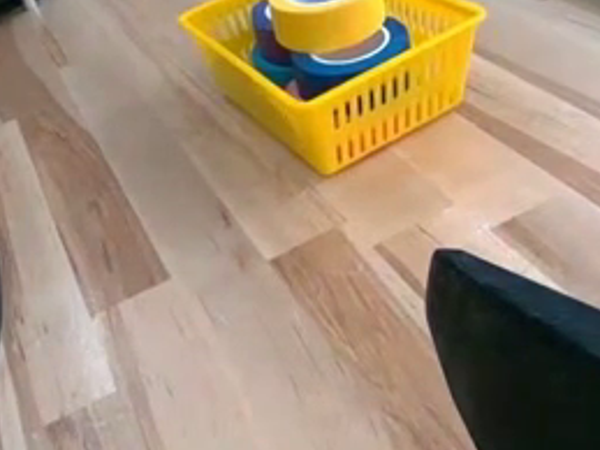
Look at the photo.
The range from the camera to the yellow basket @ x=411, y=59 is 37.5 cm.
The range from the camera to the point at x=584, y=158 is 38.0 cm.
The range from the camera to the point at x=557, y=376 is 8.7 cm.
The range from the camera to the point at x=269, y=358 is 32.3 cm.
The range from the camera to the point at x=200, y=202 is 40.8 cm.
